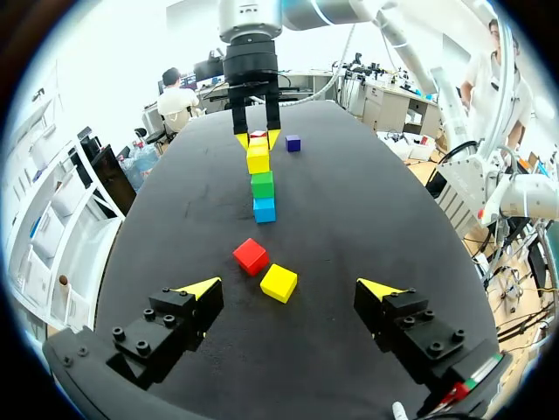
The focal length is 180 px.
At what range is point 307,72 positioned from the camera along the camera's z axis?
2.027 m

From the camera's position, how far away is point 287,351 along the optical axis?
162mm

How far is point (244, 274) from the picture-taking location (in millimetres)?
227

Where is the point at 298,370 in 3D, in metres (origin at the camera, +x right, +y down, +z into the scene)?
(0.011, 0.169, 0.146)

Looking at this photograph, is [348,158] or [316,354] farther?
[348,158]

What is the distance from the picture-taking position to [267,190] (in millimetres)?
263

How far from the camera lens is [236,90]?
222 millimetres

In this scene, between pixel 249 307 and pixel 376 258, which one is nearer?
pixel 249 307

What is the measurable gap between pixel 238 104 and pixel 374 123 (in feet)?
6.798

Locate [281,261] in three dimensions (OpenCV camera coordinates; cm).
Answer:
(-0.8, 6.3, 23.9)

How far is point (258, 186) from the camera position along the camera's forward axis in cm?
25.8

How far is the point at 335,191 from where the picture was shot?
32.5cm

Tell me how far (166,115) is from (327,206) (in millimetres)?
2167

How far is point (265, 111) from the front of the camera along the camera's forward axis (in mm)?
651

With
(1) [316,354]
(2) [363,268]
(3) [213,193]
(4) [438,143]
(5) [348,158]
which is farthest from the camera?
(4) [438,143]

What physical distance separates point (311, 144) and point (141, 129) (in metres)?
2.252

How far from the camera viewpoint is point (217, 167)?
0.393 meters

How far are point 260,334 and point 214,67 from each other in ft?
10.062

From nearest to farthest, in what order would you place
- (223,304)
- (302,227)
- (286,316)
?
(223,304), (286,316), (302,227)

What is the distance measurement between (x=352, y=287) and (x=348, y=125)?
0.522 metres

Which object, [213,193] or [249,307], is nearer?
[249,307]

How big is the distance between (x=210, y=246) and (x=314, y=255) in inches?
5.97

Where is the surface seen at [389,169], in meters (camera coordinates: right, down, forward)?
(0.237, -0.104, 0.372)
